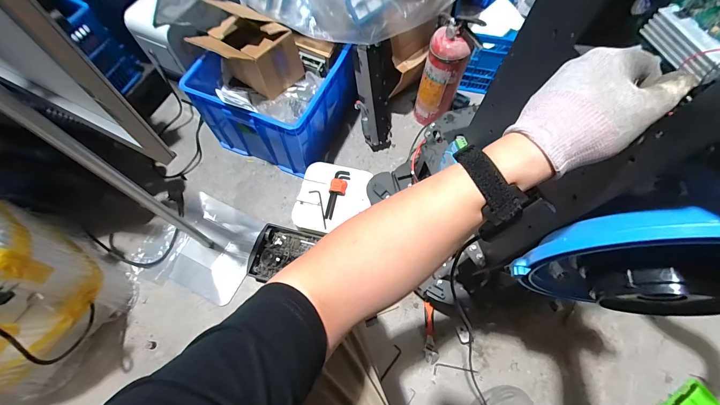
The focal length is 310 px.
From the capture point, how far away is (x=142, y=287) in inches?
37.49

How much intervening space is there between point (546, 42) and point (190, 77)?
3.238ft

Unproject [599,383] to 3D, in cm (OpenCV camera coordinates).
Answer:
(68.4, 51.7, 87.4)

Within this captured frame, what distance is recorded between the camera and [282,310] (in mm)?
261

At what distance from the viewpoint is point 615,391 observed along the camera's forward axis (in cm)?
86.0

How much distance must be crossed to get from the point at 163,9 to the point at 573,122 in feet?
3.992

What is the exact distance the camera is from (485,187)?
252 mm

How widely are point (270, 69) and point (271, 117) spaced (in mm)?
144

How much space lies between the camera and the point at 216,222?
105.5 cm

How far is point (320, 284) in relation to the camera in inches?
10.95

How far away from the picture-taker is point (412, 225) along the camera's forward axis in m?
0.264

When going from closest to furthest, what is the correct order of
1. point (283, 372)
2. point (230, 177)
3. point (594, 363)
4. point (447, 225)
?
point (283, 372) → point (447, 225) → point (594, 363) → point (230, 177)

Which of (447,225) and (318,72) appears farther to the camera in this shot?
(318,72)

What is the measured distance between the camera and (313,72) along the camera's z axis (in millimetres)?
1027

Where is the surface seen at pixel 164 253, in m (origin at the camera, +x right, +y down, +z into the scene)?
(-0.632, 0.165, 0.987)

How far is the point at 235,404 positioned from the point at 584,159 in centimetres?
31.2

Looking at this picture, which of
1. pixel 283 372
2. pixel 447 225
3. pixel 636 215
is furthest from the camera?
pixel 636 215

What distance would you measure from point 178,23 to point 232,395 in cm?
117.7

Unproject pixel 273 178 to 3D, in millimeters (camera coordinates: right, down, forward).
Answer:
(-319, -90, 1126)

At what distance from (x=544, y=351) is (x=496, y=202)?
903 mm

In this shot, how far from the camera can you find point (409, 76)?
1105mm

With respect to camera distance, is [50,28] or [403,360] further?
[403,360]

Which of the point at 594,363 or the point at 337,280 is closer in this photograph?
the point at 337,280
